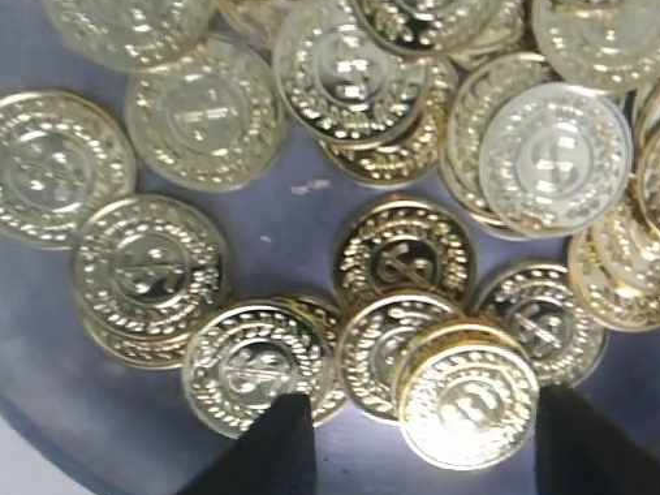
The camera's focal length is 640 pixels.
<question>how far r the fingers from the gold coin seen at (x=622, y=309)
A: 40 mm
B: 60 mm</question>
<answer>B</answer>
